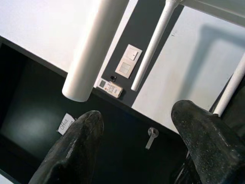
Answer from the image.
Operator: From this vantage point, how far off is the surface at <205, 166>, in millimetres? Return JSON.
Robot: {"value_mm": 68}
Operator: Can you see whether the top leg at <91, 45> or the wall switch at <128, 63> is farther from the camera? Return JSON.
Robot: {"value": "wall switch"}
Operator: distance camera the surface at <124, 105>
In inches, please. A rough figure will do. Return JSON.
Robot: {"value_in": 32}
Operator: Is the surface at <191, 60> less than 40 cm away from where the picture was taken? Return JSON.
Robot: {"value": false}
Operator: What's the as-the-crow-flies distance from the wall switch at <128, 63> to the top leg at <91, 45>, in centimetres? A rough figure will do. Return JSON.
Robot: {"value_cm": 66}
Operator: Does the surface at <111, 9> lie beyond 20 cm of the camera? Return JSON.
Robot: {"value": false}
